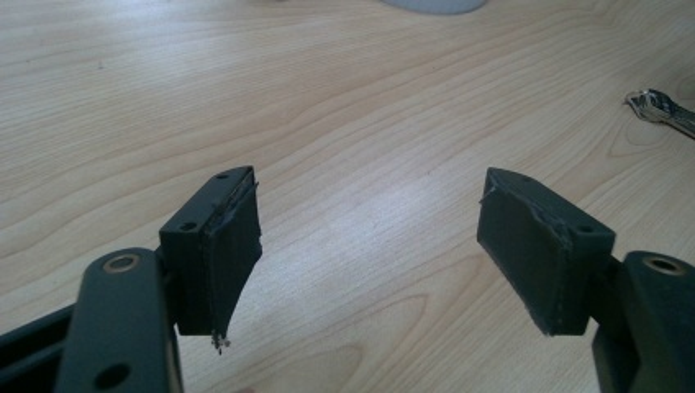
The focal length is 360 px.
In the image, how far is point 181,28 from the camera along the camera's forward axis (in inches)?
9.29

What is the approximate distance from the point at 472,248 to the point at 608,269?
113 millimetres

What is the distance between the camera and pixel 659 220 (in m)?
0.22

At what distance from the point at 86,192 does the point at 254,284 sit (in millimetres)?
91

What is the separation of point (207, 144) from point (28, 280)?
95 mm

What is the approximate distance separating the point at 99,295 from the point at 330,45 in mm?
233

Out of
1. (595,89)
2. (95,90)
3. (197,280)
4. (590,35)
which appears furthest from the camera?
(590,35)

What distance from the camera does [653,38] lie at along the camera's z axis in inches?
13.97

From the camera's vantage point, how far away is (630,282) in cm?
6.5

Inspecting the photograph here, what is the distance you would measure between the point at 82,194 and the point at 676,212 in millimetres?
340

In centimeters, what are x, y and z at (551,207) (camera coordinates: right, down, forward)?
(4.8, 0.2, 8.4)

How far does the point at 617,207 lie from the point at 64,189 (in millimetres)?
304

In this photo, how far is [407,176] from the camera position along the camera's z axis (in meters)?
0.20

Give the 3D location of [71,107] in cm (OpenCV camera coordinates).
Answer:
(-14.7, -4.8, 18.7)

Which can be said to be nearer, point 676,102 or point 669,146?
point 669,146

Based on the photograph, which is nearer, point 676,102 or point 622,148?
point 622,148

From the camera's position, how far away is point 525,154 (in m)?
0.23

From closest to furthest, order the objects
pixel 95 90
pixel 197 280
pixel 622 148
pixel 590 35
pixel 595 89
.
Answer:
pixel 197 280 → pixel 95 90 → pixel 622 148 → pixel 595 89 → pixel 590 35

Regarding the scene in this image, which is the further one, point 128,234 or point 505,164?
point 505,164

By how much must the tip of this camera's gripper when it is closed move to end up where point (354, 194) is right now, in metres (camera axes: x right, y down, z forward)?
(-0.001, 0.003, 0.083)

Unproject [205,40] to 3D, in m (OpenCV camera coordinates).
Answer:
(-0.094, -0.104, 0.234)

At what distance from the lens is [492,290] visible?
175mm

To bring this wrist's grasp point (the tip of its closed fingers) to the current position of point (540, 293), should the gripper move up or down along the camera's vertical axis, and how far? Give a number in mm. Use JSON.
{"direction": "down", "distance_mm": 28}

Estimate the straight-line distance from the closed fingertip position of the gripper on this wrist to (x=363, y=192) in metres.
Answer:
0.09

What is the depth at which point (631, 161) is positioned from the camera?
246 mm

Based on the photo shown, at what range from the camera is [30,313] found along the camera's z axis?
13.5 cm

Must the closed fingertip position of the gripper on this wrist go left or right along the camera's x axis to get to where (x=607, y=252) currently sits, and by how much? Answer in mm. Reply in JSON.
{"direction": "right", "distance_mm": 49}
